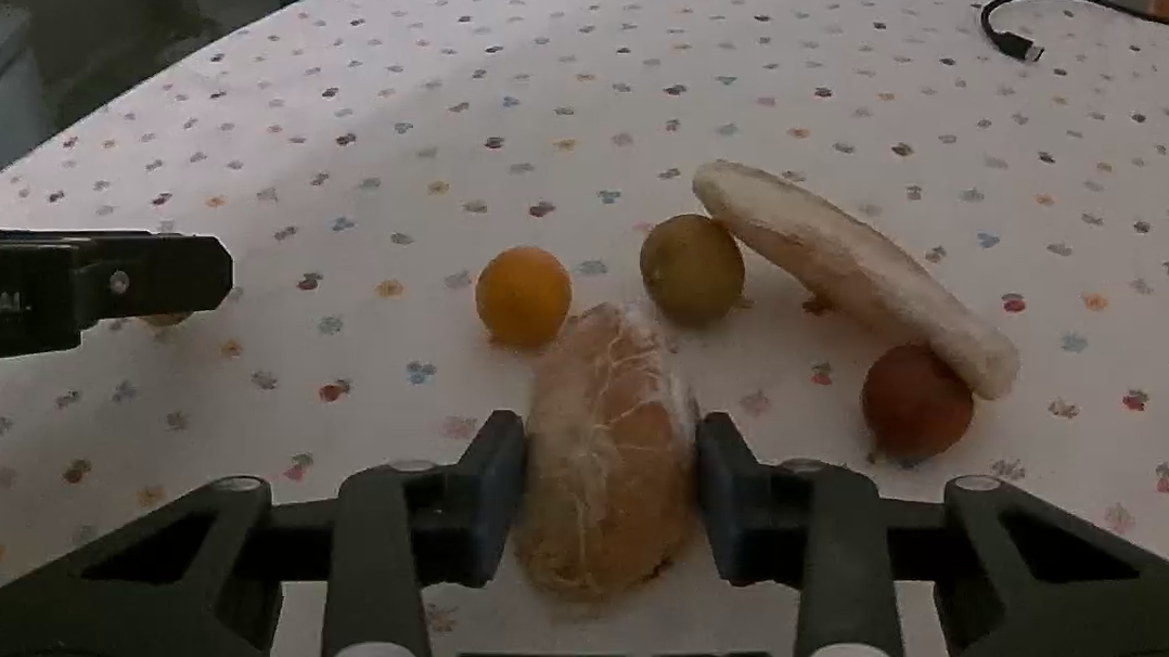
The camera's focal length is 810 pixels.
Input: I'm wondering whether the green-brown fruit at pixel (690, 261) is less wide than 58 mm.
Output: yes
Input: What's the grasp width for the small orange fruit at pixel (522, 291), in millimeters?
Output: 24
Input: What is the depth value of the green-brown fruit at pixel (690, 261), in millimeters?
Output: 196
